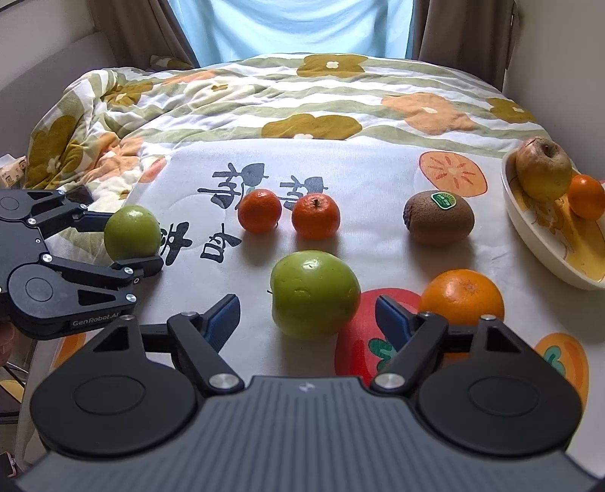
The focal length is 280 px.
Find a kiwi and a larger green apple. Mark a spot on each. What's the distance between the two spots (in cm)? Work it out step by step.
Kiwi: at (435, 219), depth ≈ 19.7 cm
Larger green apple: at (316, 291), depth ≈ 13.2 cm
Offset across the image ≈ 10.1 cm
Depth offset = 19.7 - 13.2 = 6.5 cm
Total distance = sqrt(offset across the image^2 + depth offset^2) = sqrt(10.1^2 + 6.5^2) = 12.0 cm
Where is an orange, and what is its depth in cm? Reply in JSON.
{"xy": [461, 296], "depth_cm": 14.4}
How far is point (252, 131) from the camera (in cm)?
71.3
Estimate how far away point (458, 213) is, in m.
0.197
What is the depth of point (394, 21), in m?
1.124
